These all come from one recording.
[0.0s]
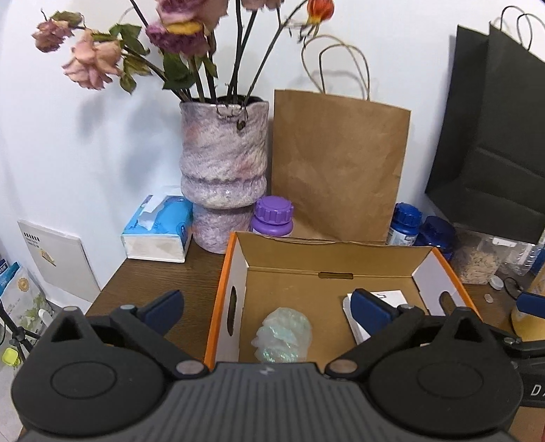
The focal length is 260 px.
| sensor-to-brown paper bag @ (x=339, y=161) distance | 35.5 cm |
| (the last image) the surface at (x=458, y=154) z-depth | 31.4 cm |
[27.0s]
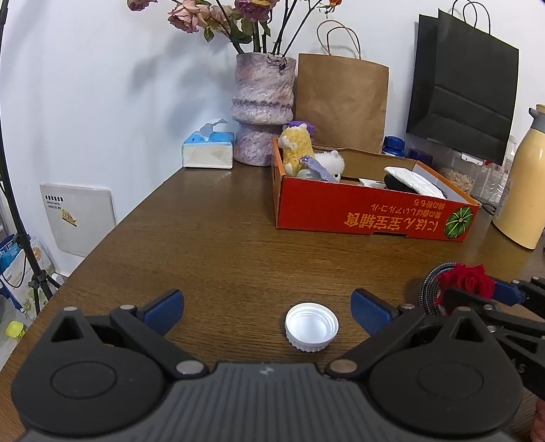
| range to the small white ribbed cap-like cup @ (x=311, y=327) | 18.0 cm |
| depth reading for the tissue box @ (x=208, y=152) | 49.1 cm |
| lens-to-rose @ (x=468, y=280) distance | 16.3 cm |
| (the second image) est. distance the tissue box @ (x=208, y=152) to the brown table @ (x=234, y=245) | 27.0 cm |
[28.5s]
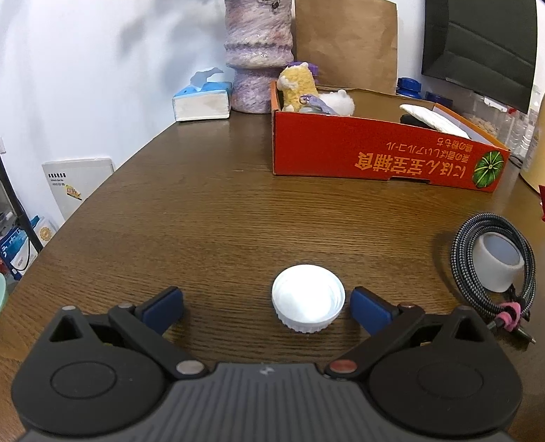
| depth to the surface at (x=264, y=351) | 12.7 cm |
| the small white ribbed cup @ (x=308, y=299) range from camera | 13.5 cm |
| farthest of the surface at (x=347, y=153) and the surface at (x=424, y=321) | The surface at (x=347, y=153) |
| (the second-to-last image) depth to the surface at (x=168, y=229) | 30.6 cm |
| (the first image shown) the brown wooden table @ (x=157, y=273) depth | 36.6 cm |
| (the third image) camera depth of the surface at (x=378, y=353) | 6.4 cm |
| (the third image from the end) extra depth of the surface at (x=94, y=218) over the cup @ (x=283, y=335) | 33.6 cm |
